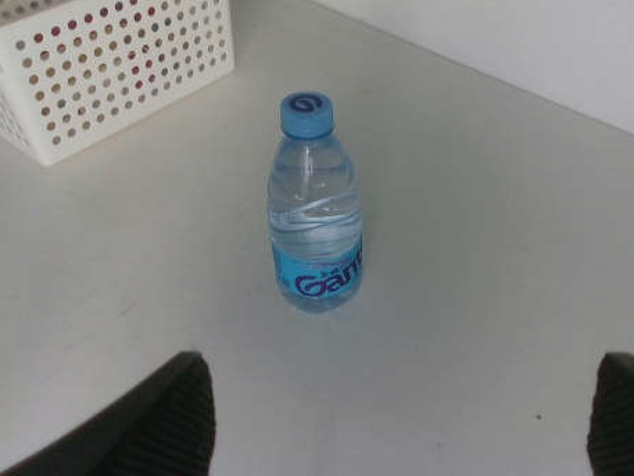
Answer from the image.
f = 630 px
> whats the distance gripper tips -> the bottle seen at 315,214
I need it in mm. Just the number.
286
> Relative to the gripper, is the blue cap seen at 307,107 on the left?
yes
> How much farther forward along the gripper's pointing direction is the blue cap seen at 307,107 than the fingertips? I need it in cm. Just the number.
26.9
